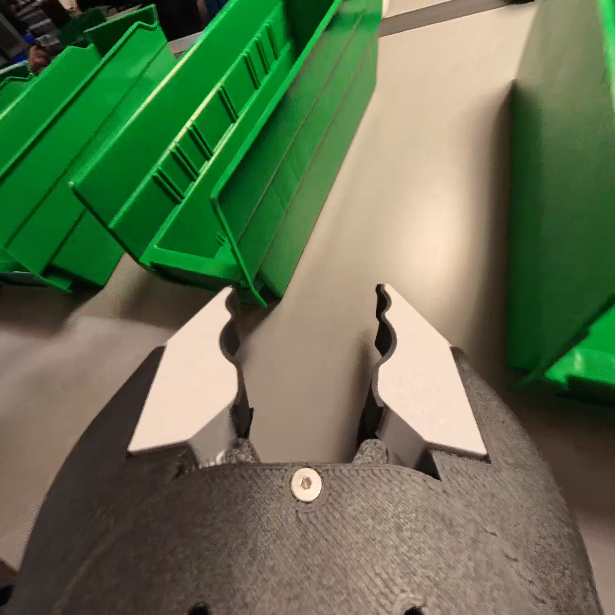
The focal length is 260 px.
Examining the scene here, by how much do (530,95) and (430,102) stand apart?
102mm

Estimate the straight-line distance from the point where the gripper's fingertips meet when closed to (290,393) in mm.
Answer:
71

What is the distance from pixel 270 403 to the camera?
0.537 ft

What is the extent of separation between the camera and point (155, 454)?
59mm

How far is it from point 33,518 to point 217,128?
30.5 cm

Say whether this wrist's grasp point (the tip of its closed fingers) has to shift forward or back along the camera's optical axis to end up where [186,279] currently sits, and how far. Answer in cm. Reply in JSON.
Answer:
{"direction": "forward", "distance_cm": 2.4}

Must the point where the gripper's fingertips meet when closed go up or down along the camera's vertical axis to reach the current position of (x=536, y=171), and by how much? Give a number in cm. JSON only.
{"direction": "up", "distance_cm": 5.6}

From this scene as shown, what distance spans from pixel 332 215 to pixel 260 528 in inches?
8.25

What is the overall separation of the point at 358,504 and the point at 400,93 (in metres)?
0.339

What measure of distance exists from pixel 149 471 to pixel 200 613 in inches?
1.05

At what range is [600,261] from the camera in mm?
71

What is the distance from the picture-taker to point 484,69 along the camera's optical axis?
0.242 m

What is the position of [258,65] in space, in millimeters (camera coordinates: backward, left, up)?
(-226, 43, 212)

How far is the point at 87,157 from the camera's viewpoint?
0.226 m

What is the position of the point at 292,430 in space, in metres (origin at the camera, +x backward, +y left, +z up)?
(-0.154, 0.009, -0.073)

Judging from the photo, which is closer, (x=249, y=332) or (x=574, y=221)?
(x=574, y=221)

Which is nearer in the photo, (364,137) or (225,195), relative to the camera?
(225,195)

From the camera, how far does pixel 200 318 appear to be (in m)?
0.101

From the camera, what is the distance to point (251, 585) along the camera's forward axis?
3.9 centimetres

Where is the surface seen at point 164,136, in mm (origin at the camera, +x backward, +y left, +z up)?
(-172, 95, 114)

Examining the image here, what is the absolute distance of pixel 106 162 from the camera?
0.479 ft

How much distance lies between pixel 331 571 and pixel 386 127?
0.995ft

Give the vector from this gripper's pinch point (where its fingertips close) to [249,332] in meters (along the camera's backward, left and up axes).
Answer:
(-0.037, 0.042, -0.033)

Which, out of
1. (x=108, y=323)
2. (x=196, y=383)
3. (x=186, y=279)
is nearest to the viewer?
(x=196, y=383)

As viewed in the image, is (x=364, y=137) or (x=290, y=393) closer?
(x=290, y=393)

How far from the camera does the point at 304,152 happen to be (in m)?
0.160

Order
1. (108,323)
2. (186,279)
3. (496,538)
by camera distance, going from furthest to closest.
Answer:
(108,323) → (186,279) → (496,538)
